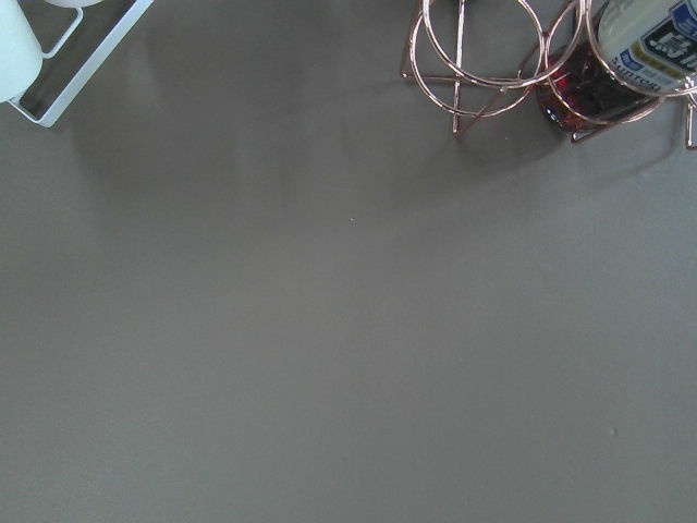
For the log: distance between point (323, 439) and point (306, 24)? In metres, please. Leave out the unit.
0.317
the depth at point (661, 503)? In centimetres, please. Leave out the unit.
38.9
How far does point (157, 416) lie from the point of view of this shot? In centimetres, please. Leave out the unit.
38.9
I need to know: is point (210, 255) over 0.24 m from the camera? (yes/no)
yes
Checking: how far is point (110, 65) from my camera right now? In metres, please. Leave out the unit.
0.385
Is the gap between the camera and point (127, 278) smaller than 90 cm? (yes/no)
yes
